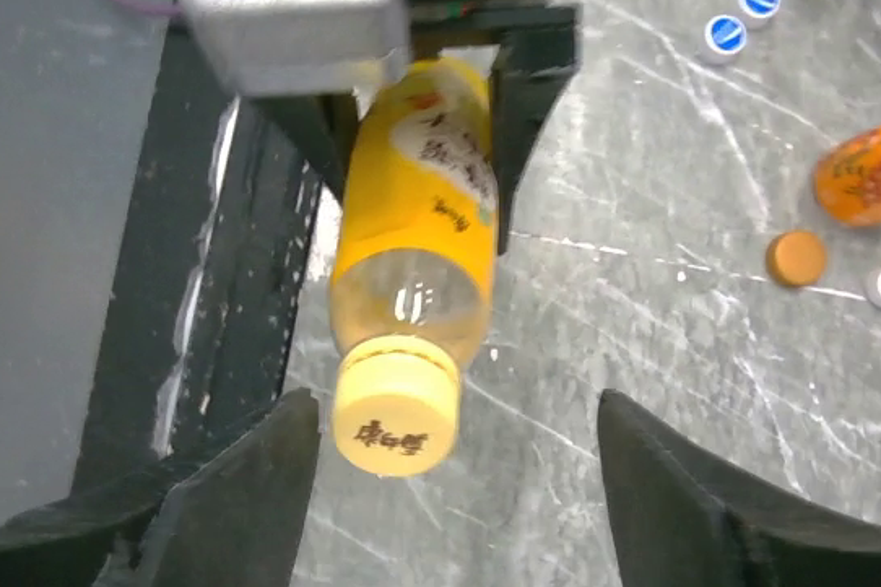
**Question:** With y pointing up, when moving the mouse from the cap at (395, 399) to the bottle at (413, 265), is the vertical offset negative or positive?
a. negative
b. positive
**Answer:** b

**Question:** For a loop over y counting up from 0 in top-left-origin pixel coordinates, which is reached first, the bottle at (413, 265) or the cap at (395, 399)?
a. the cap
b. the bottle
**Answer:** b

